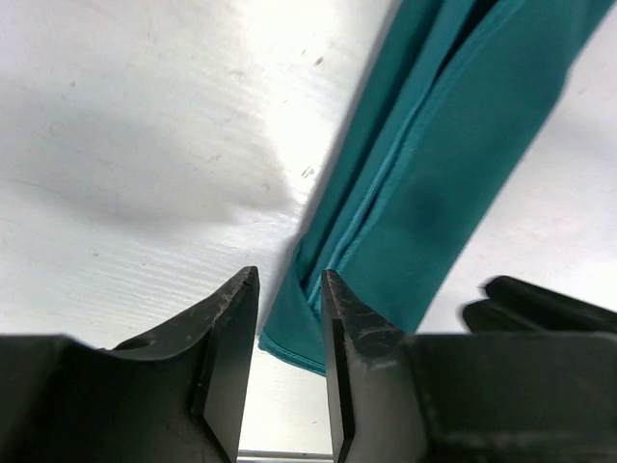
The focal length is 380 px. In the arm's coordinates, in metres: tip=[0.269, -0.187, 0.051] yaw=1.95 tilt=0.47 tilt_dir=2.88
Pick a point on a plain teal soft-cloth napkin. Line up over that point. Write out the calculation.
Plain teal soft-cloth napkin: at (466, 82)
Going straight down, the gripper lands at: (268, 235)
Gap right in the image ~ 0.081 m
Gap up in the image ~ 0.067 m
Image right, in the arm's axes = (cos(yaw), sin(yaw)) = (cos(1.95), sin(1.95)) = (-0.370, 0.929)
Image up, in the arm's axes = (-sin(yaw), cos(yaw)) = (-0.929, -0.370)
Move = gap right * image right + gap up * image up = 0.081 * (-0.370, 0.929) + 0.067 * (-0.929, -0.370) = (-0.092, 0.050) m
Target = tip + move = (0.269, -0.187) + (-0.092, 0.050) = (0.177, -0.137) m
Distance to move = sqrt((-0.092)**2 + 0.050**2) = 0.105 m
Lined up before the move (within 0.02 m)? 0.105 >= 0.02, so no
